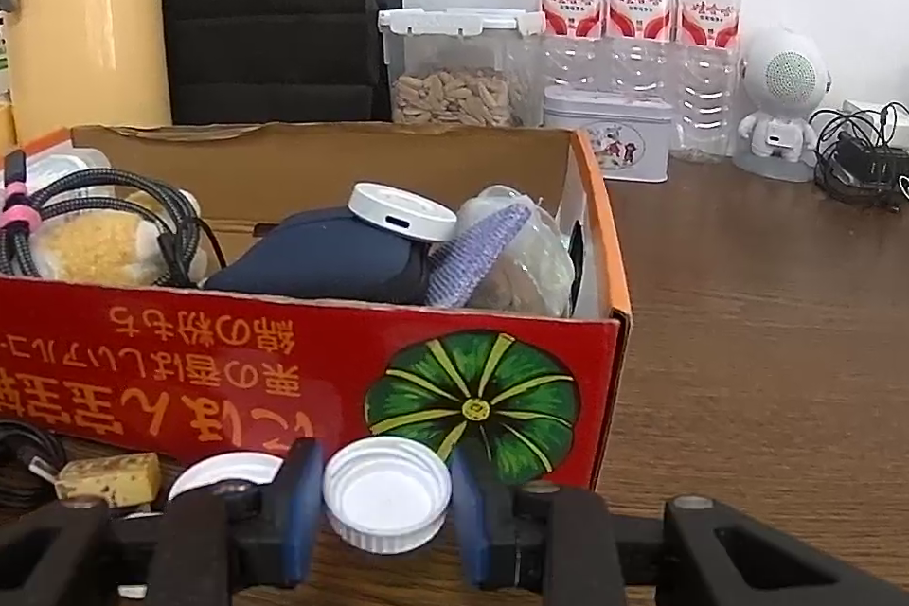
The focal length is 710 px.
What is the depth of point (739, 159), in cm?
59.5
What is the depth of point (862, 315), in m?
0.32
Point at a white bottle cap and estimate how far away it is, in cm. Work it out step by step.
Pixel: (383, 488)
Edges: (386, 436), (386, 554)
Size in the image = 554 - 436 = 118 px
True size ≈ 2.2 cm
Depth = focal length · true size / size in the image = 710 · 2.2 / 118 = 13.2 cm
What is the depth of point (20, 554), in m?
0.07
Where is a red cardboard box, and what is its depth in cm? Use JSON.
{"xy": [177, 372], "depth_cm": 20.7}
